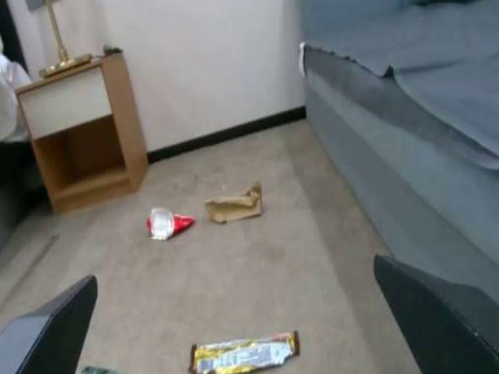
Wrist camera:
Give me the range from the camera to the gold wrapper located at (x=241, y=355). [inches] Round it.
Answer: I'd estimate 26 inches.
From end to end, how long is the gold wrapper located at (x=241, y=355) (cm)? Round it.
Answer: I'd put the gold wrapper located at (x=241, y=355) at 21 centimetres.
